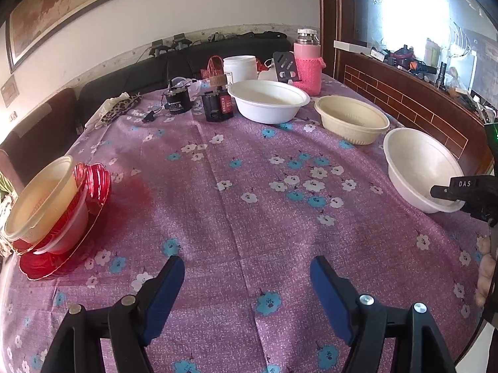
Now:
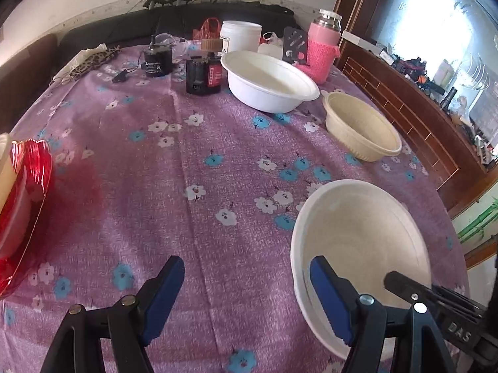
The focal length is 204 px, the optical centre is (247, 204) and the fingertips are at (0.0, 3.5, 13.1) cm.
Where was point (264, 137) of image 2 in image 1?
[273, 143]
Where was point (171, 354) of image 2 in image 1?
[208, 300]
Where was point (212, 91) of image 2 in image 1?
[227, 117]
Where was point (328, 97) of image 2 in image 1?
[318, 101]
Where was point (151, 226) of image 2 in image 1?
[193, 211]
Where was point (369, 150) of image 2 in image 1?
[359, 133]
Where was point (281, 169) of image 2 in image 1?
[288, 161]
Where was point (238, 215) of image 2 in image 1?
[257, 195]
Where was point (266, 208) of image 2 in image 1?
[279, 188]
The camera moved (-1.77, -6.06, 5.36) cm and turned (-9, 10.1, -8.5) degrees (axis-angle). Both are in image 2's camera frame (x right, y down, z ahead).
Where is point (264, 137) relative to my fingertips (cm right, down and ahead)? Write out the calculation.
In image 1: (273, 143)
Lens distortion: small
With the camera's turn undone = (273, 143) rotated by (9, -10.1, 8.5) degrees = (249, 109)
Disparity in y = 109 − 137 = -28 px
Pixels from centre = 109 − 204 = -95 px
Depth = (focal length × move down − pixels from centre × move ahead) / disparity = (204 × (-6.06) − (-95) × 5.36) / (-28) = (-1236.24 − (-509.2)) / (-28) = -727.04 / (-28) = 26.0 cm
Right of the camera ≈ 2.3 cm
Down from the camera ≈ -8.9 cm
From the fingertips = (right, down, depth) − fingertips = (2.3, -8.9, 26.0) − (0.0, 3.5, 13.1) = (2.3, -12.4, 12.9) cm
Between the fingers? no
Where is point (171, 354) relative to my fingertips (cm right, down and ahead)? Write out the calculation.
In image 1: (208, 300)
Lens distortion: too large to triangulate
Estimated depth ≈ 11.4 cm
Right of the camera ≈ -5.7 cm
Down from the camera ≈ 11.2 cm
From the fingertips = (right, down, depth) − fingertips = (-5.7, 11.2, 11.4) − (0.0, 3.5, 13.1) = (-5.7, 7.7, -1.7) cm
Between the fingers? no
